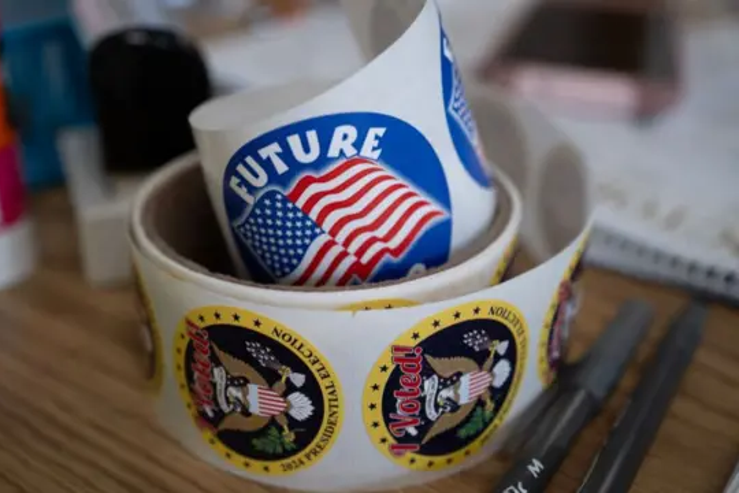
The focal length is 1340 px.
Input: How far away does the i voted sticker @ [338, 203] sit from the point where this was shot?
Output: 268 mm
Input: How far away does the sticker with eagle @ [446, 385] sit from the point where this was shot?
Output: 269 mm
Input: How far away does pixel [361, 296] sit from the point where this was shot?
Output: 264 mm
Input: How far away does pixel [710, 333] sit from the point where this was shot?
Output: 320 mm
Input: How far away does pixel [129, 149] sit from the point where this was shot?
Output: 353 mm
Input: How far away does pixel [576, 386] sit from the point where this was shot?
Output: 291 mm
